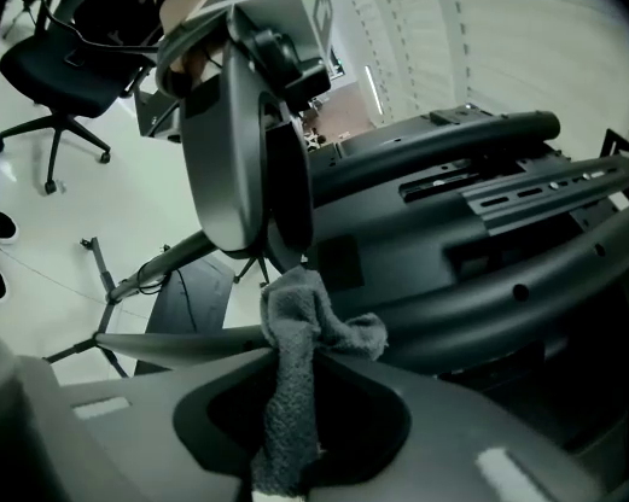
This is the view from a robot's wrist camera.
Pixel (456, 278) or pixel (326, 229): which one is farther away from the camera?
Answer: pixel (326, 229)
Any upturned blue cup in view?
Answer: no
What is the true 3D distance from the grey cloth at (301, 345) to pixel (139, 186), in cm?
Answer: 140.7 centimetres
Give me the range from the camera to pixel (354, 231). Answer in cm.
Answer: 29.5 centimetres
